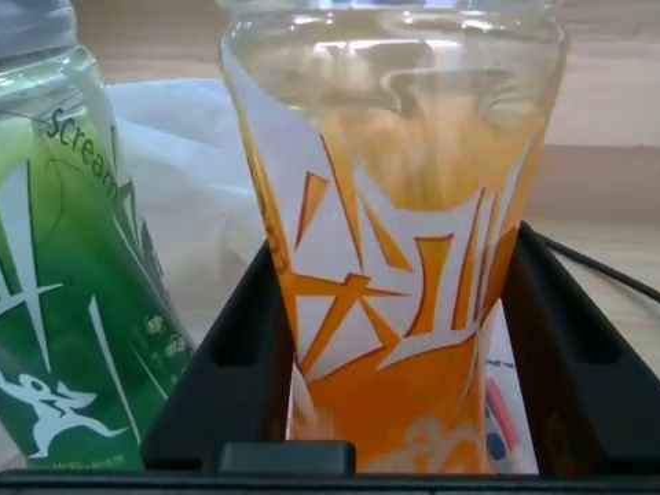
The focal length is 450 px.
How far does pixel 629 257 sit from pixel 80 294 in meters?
0.29

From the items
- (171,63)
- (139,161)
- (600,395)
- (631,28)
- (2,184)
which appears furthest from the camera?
(171,63)

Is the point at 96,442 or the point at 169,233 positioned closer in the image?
the point at 96,442

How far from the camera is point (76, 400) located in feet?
0.45

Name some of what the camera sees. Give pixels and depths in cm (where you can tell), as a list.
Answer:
- orange bottle (396, 275)
- green bottle (25, 289): 11.4 cm

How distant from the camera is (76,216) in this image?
0.12 m

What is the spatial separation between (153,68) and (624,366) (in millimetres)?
493

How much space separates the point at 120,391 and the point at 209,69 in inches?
15.00

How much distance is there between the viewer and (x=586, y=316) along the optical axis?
0.267 feet

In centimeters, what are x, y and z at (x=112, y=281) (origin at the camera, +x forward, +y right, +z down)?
(12.9, -6.0, 0.9)

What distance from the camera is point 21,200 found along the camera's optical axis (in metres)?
0.10

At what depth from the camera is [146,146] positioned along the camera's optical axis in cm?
20.8

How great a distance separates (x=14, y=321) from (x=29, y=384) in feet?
0.08

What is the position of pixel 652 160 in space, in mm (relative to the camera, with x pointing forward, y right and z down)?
(359, 274, -74)

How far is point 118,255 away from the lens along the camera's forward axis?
13.0cm

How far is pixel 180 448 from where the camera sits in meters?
0.07

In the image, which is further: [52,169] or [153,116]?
[153,116]

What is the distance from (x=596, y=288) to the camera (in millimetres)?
245
